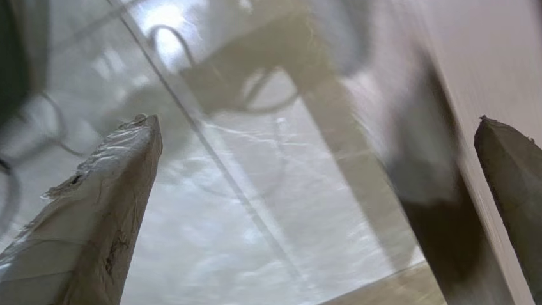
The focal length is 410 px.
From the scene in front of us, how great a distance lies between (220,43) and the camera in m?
0.52

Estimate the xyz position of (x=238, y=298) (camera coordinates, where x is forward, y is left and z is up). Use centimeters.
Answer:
(70.7, 5.6, -25.0)

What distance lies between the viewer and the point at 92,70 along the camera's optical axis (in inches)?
21.17

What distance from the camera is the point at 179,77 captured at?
538 mm

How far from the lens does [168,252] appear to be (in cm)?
65.9

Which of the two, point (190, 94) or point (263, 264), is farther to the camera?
point (263, 264)

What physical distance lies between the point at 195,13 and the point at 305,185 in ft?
0.90

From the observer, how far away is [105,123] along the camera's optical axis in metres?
0.57

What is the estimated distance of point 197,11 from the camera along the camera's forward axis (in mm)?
507

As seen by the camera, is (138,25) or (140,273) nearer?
(138,25)

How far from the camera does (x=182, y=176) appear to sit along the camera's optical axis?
1.970 ft

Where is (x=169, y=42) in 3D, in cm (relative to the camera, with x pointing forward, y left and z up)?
(52.1, 12.7, 13.7)

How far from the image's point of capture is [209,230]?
2.093ft

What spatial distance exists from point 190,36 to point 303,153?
0.21m

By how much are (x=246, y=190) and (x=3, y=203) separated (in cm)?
36.4

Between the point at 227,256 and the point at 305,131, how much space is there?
0.24m

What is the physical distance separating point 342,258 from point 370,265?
4.9 cm

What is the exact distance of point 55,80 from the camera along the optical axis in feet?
1.79

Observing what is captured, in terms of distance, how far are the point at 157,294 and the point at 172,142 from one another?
28.6 cm

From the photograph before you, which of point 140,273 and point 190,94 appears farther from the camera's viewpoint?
point 140,273

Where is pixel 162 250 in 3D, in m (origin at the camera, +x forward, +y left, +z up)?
(0.658, 0.172, -0.154)
